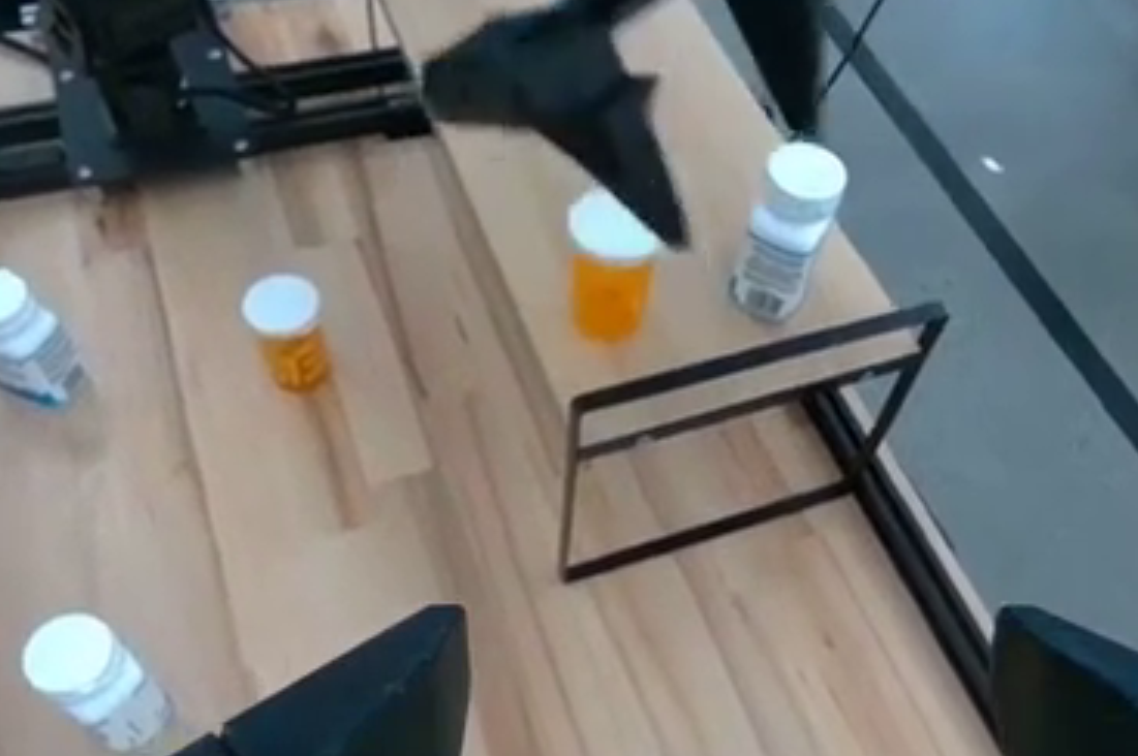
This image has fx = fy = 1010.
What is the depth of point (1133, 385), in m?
1.88
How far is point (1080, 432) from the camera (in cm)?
180.3
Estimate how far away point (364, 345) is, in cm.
68.0
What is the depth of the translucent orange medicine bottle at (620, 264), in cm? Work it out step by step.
Real size: about 3.9 cm
Edges: (572, 264), (652, 264)
Size in pixels = 652 - 572 = 80 px
Depth = focal length * real size / size in pixels = 1010 * 3.9 / 80 = 49.2 cm
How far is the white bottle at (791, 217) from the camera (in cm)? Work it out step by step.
Real size: about 9.1 cm
Edges: (758, 318), (815, 148)
Size in pixels = sqrt((815 - 758)^2 + (318 - 148)^2) = 179 px
Depth = focal length * real size / size in pixels = 1010 * 9.1 / 179 = 51.3 cm
